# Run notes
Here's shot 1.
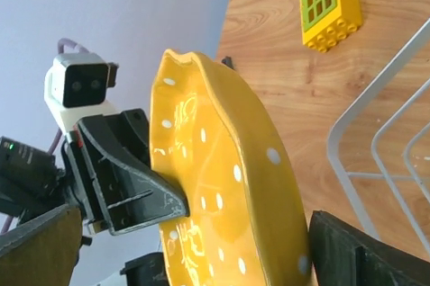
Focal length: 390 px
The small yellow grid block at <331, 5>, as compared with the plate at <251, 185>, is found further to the right in the image.
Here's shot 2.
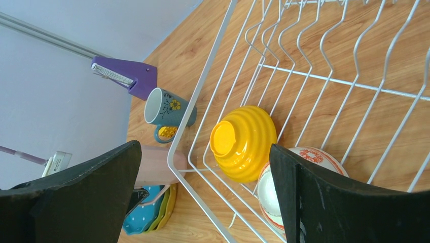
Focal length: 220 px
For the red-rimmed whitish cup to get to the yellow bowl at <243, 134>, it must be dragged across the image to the left.
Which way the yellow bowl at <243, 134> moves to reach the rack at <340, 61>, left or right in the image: right.
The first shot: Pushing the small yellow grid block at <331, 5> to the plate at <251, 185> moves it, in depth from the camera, closer
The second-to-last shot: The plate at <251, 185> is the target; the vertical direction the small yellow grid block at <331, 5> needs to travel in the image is down.
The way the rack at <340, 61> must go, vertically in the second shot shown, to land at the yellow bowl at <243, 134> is down.
